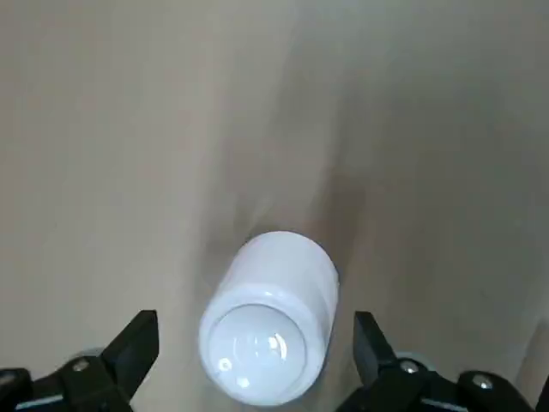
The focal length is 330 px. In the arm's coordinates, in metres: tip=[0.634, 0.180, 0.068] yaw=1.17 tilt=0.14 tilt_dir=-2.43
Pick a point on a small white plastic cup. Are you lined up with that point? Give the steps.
Small white plastic cup: at (268, 321)
Going straight down, the gripper lands at: (258, 318)
Error right in the image ≈ 0.008 m
Error up in the image ≈ 0.005 m
Image right, in the arm's axes = (cos(yaw), sin(yaw)) = (cos(1.17), sin(1.17)) = (0.390, 0.921)
Image up, in the arm's axes = (-sin(yaw), cos(yaw)) = (-0.921, 0.390)
Move = error right × image right + error up × image up = 0.008 × (0.390, 0.921) + 0.005 × (-0.921, 0.390) = (-0.001, 0.009) m
Goal = tip + move = (0.634, 0.180) + (-0.001, 0.009) = (0.633, 0.189) m
Distance to move = √((-0.001)² + 0.009²) = 0.009 m
Lined up (within 0.02 m)? 0.009 < 0.02, so yes
